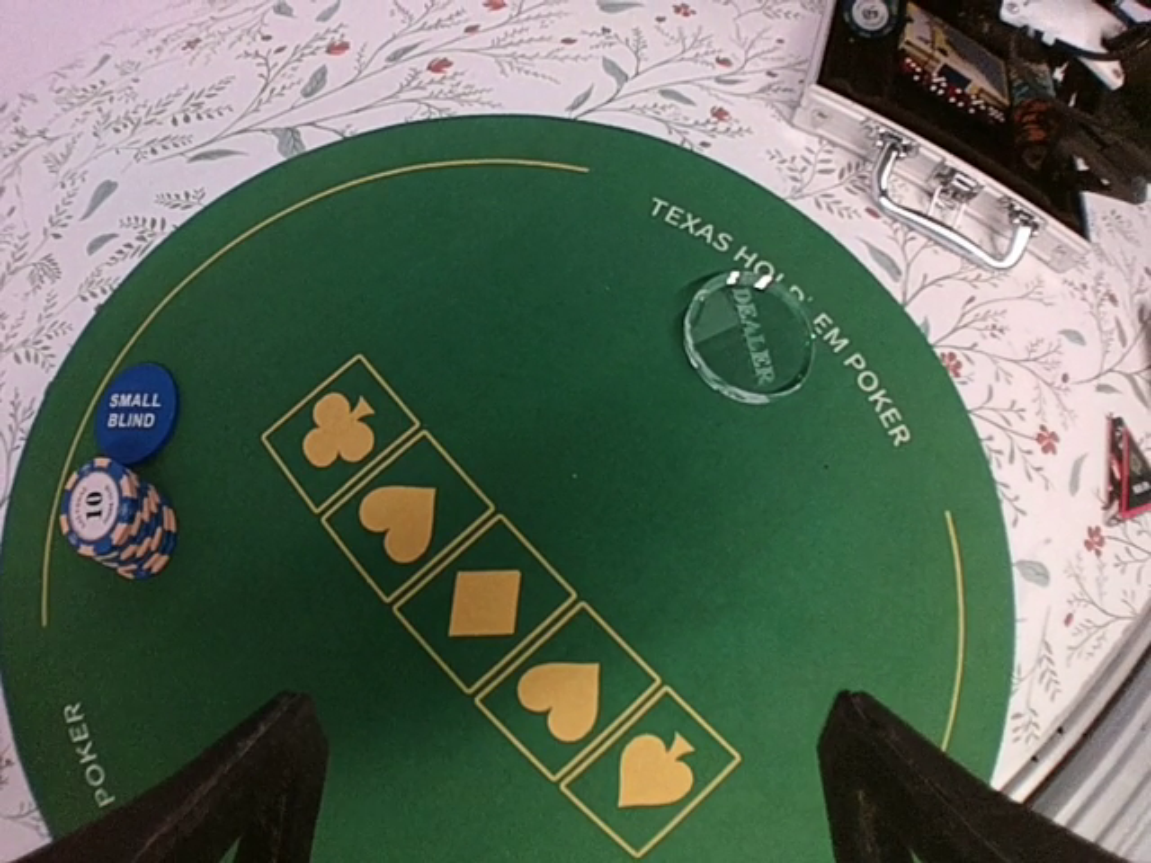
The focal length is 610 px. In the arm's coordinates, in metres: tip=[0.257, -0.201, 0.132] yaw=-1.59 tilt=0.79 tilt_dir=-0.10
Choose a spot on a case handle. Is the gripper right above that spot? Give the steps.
Case handle: pixel (896, 148)
Where the gripper would land: (547, 680)
Offset right in the picture ≈ 0.186 m
Offset up in the picture ≈ 0.253 m
Picture right, in the arm's axes = (cos(yaw), sin(yaw)) = (cos(-1.59), sin(-1.59)) = (-0.019, -1.000)
Picture up, in the arm's axes = (-sin(yaw), cos(yaw)) = (1.000, -0.019)
Move = offset right · picture right + offset up · picture up = 0.186 · (-0.019, -1.000) + 0.253 · (1.000, -0.019) = (0.249, -0.191) m
Goal = tip + move = (0.257, -0.201) + (0.249, -0.191) = (0.506, -0.392) m
Length of the move = √(0.249² + (-0.191)²) = 0.314 m
Lined up (within 0.02 m)? 0.314 ≥ 0.02, so no
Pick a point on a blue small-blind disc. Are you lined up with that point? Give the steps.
Blue small-blind disc: pixel (137, 409)
Where the gripper would land: (547, 680)
Offset right in the picture ≈ -0.187 m
Offset up in the picture ≈ 0.101 m
Picture right, in the arm's axes = (cos(yaw), sin(yaw)) = (cos(-1.59), sin(-1.59)) = (-0.019, -1.000)
Picture up, in the arm's axes = (-sin(yaw), cos(yaw)) = (1.000, -0.019)
Move = offset right · picture right + offset up · picture up = -0.187 · (-0.019, -1.000) + 0.101 · (1.000, -0.019) = (0.105, 0.185) m
Goal = tip + move = (0.257, -0.201) + (0.105, 0.185) = (0.362, -0.016) m
Length of the move = √(0.105² + 0.185²) = 0.213 m
Lined up (within 0.02 m)? 0.213 ≥ 0.02, so no
